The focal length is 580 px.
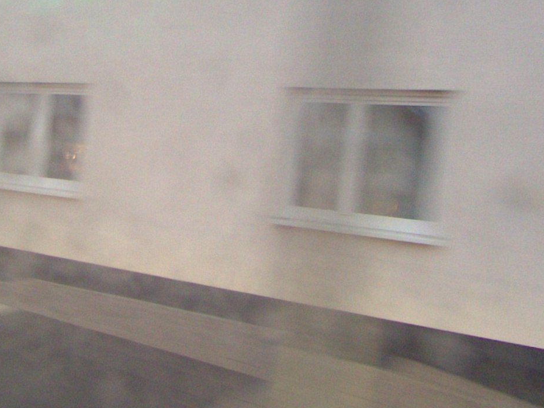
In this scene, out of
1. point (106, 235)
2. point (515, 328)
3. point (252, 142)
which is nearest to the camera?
point (515, 328)

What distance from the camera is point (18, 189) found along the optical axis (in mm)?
6540

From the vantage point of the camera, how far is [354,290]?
17.6ft

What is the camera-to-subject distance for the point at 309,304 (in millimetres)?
5520

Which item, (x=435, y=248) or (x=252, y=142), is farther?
(x=252, y=142)

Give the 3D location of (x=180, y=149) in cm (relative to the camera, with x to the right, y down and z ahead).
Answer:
(-96, -55, 599)

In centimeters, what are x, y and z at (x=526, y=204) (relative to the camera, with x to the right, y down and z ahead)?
(201, 0, 511)

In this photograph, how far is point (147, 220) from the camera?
6.06 meters

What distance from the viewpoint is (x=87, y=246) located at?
6270 mm

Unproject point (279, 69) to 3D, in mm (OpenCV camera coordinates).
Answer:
(61, -1261, 5693)

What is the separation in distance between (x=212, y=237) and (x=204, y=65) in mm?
1702

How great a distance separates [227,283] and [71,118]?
2.81 meters

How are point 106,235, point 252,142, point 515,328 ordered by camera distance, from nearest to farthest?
1. point 515,328
2. point 252,142
3. point 106,235

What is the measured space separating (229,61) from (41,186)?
2701 millimetres

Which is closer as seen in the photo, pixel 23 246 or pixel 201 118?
pixel 201 118

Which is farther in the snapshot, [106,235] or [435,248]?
[106,235]

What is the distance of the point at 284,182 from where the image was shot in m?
5.74

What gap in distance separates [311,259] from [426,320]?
1.08 meters

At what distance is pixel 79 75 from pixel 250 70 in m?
2.08

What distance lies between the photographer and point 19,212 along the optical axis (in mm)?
6573

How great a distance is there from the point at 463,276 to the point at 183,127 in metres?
2.94

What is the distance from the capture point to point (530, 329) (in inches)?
199

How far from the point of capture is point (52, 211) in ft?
21.0
